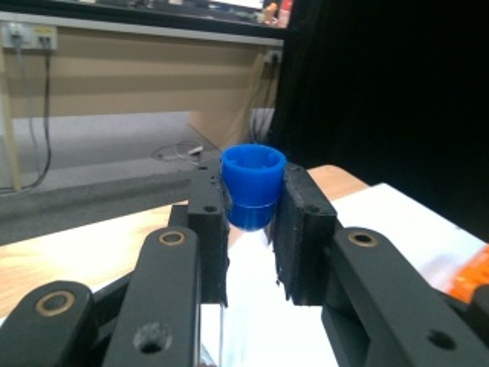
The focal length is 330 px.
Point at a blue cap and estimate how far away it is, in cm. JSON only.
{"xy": [245, 181], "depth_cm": 9.6}
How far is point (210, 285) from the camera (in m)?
0.084
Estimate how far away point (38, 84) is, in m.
1.255
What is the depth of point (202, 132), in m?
2.208
